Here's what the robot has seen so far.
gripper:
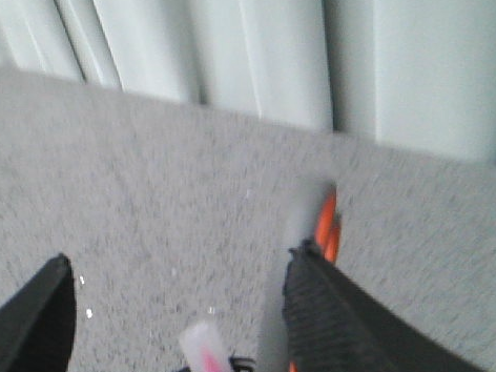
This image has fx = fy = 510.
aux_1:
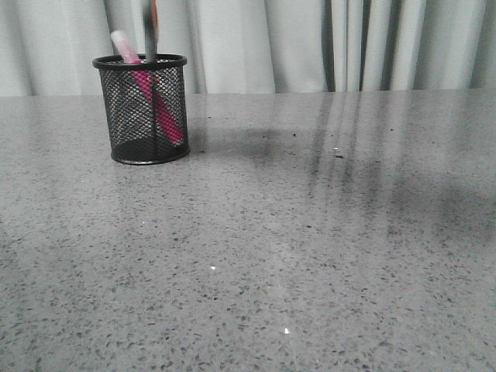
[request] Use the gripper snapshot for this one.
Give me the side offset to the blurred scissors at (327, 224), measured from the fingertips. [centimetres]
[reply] 4.6 cm right
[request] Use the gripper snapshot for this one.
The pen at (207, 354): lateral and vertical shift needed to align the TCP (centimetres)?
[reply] 1.0 cm right / 7.6 cm down
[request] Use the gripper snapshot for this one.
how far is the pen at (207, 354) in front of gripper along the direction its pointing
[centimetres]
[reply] Roughly 6.4 cm
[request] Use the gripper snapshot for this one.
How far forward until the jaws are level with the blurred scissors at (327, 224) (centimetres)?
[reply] Roughly 4.6 cm
